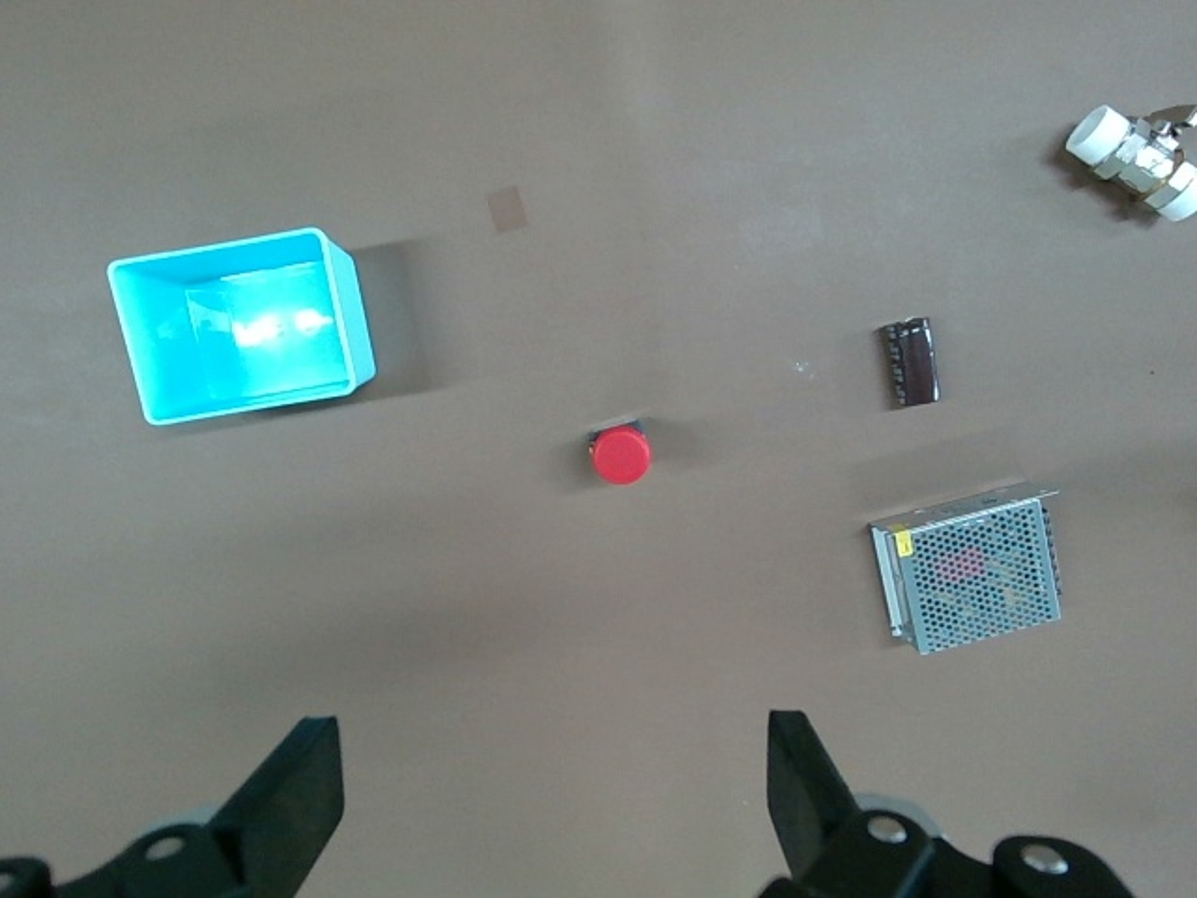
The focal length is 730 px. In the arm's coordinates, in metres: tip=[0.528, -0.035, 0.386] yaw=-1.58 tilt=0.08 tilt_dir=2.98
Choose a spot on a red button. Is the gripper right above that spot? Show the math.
Red button: pixel (621, 453)
Where the gripper would land: (595, 470)
Gap right in the image: about 0.018 m
Gap up in the image: about 0.011 m
Image right, in the arm's axes = (cos(yaw), sin(yaw)) = (cos(-1.58), sin(-1.58)) = (-0.009, -1.000)
Image up, in the arm's axes = (-sin(yaw), cos(yaw)) = (1.000, -0.009)
Move = gap right * image right + gap up * image up = 0.018 * (-0.009, -1.000) + 0.011 * (1.000, -0.009) = (0.011, -0.018) m
Target = tip + move = (0.528, -0.035) + (0.011, -0.018) = (0.539, -0.053) m
Distance to move = sqrt(0.011^2 + (-0.018)^2) = 0.021 m
Lined up (within 0.02 m)? 0.021 >= 0.02, so no
